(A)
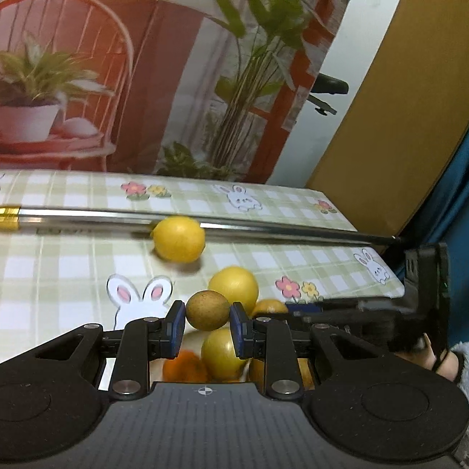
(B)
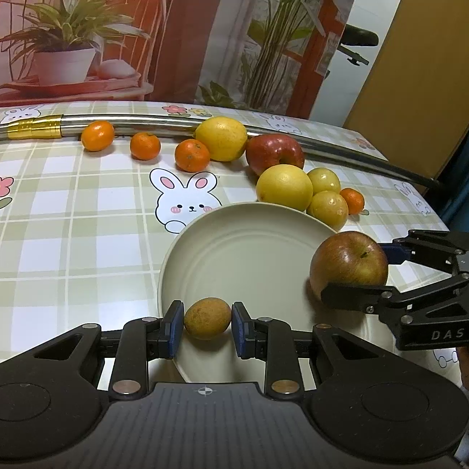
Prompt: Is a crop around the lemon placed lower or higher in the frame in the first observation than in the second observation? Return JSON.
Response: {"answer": "lower"}

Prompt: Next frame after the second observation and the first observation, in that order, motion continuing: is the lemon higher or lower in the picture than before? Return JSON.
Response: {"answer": "lower"}

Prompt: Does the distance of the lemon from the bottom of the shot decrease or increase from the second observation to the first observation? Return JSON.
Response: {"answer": "decrease"}

